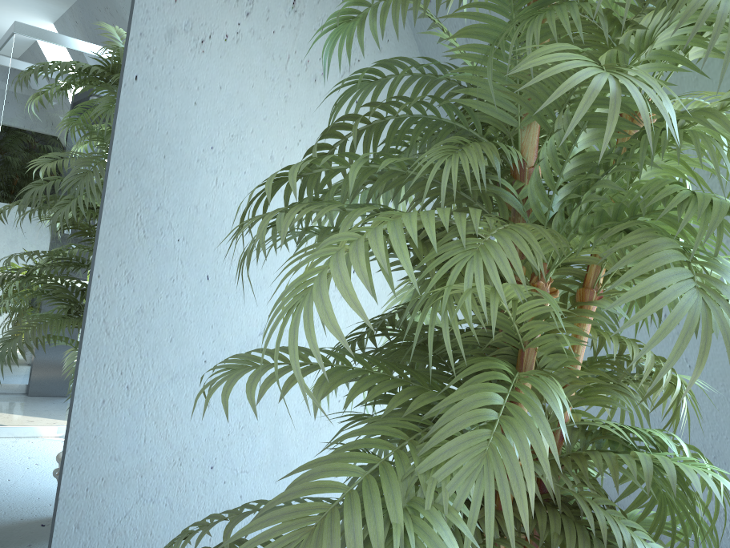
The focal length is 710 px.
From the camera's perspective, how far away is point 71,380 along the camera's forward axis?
5.70 feet

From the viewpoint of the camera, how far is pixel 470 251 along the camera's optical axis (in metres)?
0.78

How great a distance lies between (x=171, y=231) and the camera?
5.98 feet

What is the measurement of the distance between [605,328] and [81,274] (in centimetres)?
121

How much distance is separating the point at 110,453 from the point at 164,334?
319 millimetres

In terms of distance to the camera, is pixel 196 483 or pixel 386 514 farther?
pixel 196 483

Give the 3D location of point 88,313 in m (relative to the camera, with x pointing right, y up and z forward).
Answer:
(-0.67, -0.10, 1.73)

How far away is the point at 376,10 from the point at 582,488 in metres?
0.83

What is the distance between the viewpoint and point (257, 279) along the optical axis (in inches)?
77.5

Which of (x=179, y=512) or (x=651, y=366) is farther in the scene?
(x=179, y=512)

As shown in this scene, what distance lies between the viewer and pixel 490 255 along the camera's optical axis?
763 millimetres

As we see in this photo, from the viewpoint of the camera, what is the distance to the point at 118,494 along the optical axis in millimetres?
1813

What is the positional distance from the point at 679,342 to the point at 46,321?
58.3 inches

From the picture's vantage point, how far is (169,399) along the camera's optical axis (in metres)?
1.86

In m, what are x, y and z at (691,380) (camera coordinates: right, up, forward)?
(0.30, -0.10, 0.65)

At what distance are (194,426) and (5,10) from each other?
1096 millimetres

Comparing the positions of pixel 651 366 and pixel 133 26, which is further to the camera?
pixel 133 26

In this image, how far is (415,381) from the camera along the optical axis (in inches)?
46.6

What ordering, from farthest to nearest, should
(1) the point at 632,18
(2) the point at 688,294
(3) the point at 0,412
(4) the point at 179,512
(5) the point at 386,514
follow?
(4) the point at 179,512
(3) the point at 0,412
(1) the point at 632,18
(5) the point at 386,514
(2) the point at 688,294

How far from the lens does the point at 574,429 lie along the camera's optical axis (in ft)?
3.52

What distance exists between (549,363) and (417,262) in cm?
24

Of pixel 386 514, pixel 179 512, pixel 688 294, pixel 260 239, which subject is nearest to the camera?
pixel 688 294

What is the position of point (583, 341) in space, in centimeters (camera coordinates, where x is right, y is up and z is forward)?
(31, -10, 100)
